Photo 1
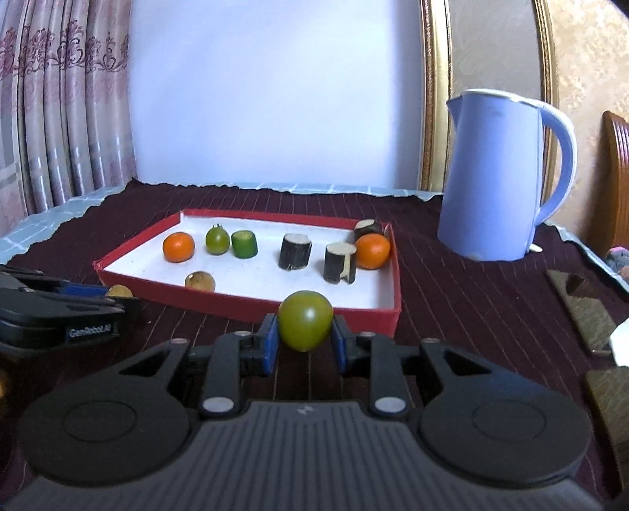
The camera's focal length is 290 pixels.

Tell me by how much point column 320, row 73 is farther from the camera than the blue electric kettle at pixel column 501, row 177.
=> The gap is 49.5 centimetres.
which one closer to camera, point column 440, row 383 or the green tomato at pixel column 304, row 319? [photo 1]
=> point column 440, row 383
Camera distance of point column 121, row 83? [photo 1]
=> 98.7 centimetres from the camera.
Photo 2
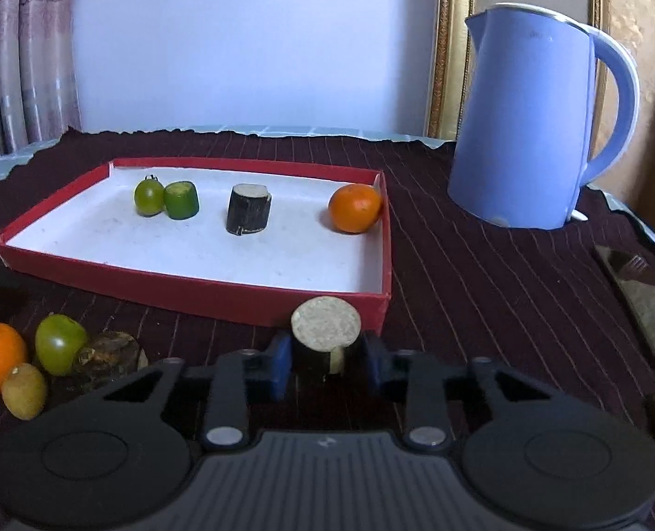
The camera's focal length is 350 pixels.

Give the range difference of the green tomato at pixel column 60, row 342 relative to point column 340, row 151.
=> I'd say -34.8 centimetres.
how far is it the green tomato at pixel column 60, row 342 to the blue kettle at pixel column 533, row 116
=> They're about 39.3 centimetres apart.
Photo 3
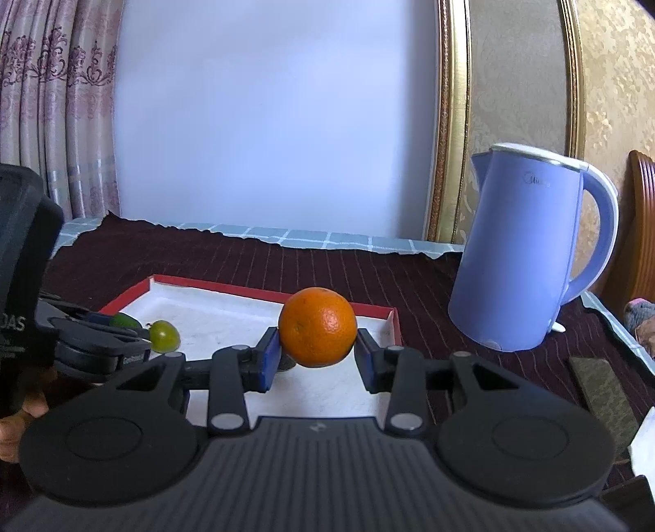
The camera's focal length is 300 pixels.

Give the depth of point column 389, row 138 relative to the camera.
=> 76.1 centimetres or so.
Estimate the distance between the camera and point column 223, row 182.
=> Looks like 94.4 centimetres.
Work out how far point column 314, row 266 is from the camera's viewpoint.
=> I'd say 49.4 centimetres.
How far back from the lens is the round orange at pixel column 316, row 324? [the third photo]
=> About 12.6 centimetres.
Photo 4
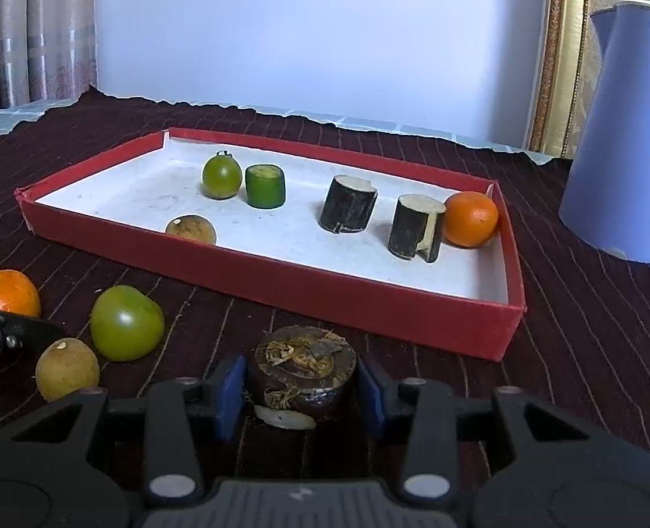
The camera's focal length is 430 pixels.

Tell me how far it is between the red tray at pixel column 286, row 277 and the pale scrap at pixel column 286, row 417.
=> My estimate is 8.9 centimetres.
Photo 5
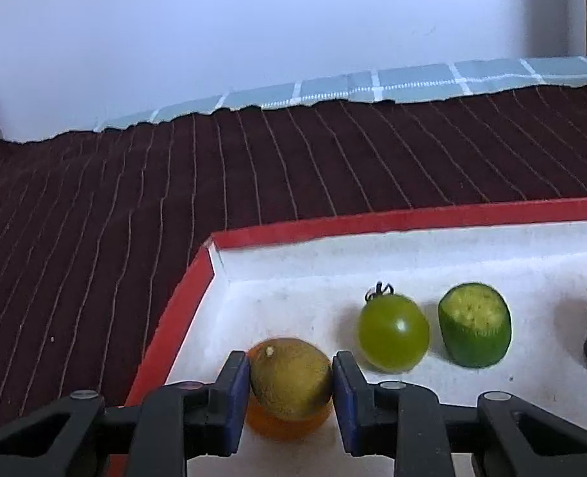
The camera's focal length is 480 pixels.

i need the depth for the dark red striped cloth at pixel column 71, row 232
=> About 36.4 centimetres.
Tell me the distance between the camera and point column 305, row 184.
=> Looks like 34.8 centimetres.
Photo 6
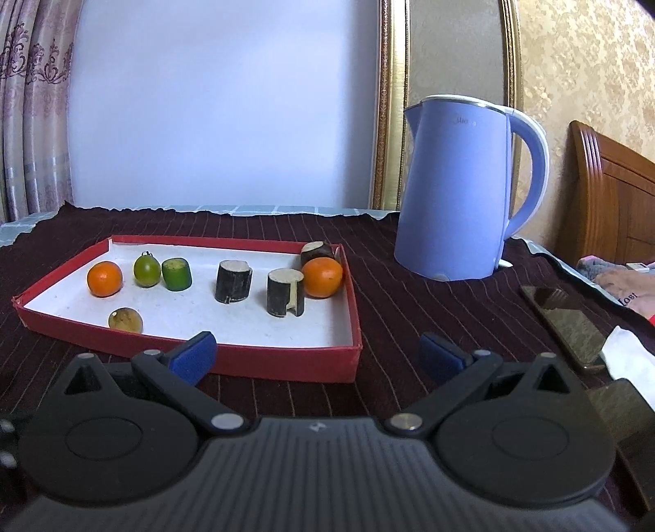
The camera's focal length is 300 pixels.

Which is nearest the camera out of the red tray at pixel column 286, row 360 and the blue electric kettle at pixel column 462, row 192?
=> The red tray is closer.
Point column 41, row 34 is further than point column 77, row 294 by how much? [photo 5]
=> Depth difference is 52.0 centimetres.
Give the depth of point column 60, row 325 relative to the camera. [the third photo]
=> Point column 60, row 325 sits about 11.6 centimetres away.
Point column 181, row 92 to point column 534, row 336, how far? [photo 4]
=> roughly 108.8 centimetres
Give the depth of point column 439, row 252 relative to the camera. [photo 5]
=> I'd estimate 24.4 centimetres.
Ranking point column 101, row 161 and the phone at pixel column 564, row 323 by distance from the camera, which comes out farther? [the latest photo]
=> That would be point column 101, row 161.
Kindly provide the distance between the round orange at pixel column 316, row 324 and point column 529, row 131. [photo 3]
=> 74.9 centimetres
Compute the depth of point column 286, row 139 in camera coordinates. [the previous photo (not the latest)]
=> Around 41.1 centimetres.
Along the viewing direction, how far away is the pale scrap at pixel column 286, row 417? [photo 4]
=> It's 12.8 centimetres away.
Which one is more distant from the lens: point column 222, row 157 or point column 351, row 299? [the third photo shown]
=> Point column 222, row 157 lies farther out.
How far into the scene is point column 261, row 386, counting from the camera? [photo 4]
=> Close to 12.8 centimetres.
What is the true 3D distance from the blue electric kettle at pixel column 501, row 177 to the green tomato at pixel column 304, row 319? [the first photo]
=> 32.6 centimetres
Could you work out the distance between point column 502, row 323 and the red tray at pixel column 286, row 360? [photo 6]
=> About 21.8 centimetres.
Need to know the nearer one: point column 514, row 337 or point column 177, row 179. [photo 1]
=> Point column 514, row 337 is nearer the lens.
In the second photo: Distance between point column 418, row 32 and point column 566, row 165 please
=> ~58.7 centimetres
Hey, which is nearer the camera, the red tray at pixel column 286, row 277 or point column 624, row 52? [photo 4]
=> The red tray at pixel column 286, row 277 is the nearer one.
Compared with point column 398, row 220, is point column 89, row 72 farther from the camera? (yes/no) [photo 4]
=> Yes.
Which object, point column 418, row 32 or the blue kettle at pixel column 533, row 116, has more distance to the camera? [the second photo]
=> Point column 418, row 32 is further.
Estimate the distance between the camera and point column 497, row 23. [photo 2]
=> I'd estimate 24.3 centimetres.
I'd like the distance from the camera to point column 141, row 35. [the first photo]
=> It's roughly 88.2 centimetres from the lens.
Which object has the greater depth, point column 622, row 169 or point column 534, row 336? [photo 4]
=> point column 622, row 169
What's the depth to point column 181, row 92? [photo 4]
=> Point column 181, row 92 sits about 104.7 centimetres away.
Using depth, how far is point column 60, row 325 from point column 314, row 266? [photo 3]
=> That's roughly 40.1 centimetres.
